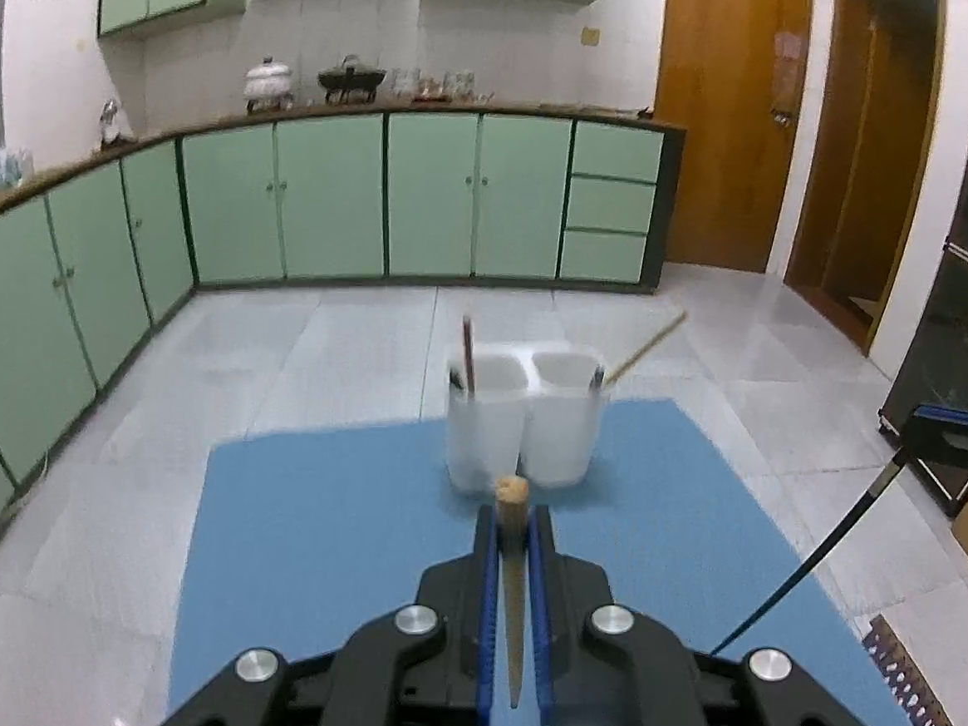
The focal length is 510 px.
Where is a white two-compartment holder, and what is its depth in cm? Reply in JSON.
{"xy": [533, 414], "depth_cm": 44.9}
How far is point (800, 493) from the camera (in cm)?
123.6
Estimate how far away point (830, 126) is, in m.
2.12
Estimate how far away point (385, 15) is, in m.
1.86
